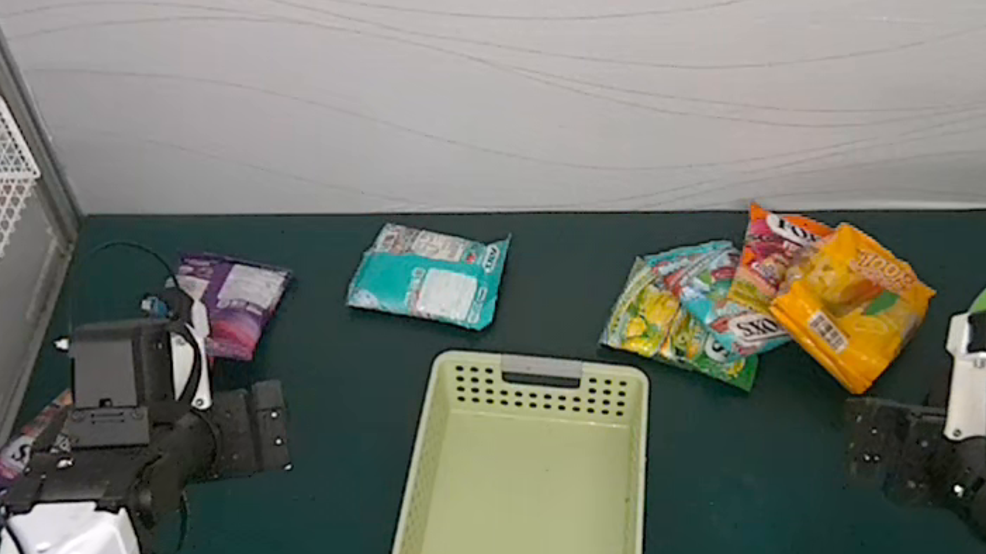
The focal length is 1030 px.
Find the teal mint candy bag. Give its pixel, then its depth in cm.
(455, 280), 116.2 cm
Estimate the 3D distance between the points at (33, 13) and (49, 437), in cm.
58.5
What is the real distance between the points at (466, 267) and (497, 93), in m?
0.198
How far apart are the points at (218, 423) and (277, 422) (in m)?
0.043
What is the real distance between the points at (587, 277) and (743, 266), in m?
0.175
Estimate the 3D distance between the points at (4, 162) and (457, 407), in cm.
47.3
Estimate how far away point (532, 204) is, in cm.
125.9
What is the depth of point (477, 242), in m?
1.203
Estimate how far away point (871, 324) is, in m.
1.066
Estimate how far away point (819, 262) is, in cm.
112.5
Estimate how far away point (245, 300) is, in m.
1.124
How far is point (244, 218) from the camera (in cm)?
123.4
